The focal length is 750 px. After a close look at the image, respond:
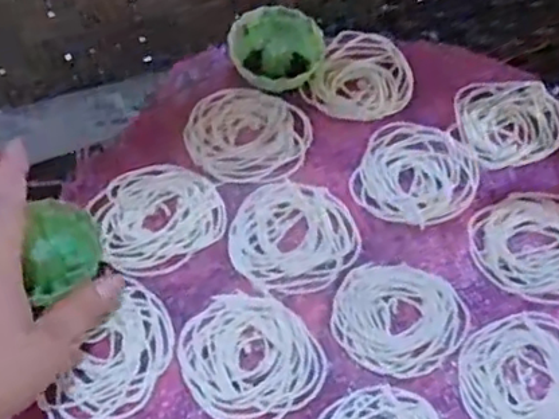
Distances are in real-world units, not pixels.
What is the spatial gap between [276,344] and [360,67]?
204 millimetres

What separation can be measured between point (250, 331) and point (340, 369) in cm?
5.2

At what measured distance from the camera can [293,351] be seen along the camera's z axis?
391 mm

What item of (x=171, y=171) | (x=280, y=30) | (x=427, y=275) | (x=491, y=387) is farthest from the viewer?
(x=280, y=30)

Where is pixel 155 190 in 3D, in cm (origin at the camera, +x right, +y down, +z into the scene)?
(-7.4, -1.2, 45.0)

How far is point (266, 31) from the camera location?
19.86 inches

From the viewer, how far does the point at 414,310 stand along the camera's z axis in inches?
15.75

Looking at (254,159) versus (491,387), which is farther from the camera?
(254,159)

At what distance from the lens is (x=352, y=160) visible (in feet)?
1.530

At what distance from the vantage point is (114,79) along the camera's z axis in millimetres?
865

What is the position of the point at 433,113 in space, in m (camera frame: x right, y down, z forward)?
(0.099, -0.062, 0.479)

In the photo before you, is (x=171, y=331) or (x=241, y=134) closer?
(x=171, y=331)

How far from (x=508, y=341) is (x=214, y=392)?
154mm

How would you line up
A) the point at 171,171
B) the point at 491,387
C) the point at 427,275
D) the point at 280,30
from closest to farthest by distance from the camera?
1. the point at 491,387
2. the point at 427,275
3. the point at 171,171
4. the point at 280,30

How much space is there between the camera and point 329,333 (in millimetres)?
397

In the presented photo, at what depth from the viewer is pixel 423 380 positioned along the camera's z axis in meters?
0.377

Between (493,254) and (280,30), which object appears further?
(280,30)

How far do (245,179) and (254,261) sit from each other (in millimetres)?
60

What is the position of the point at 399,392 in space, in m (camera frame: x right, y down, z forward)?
(0.060, 0.092, 0.374)

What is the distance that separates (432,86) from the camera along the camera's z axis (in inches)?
19.33

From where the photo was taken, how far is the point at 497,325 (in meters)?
0.393

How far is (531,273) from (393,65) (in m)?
0.174
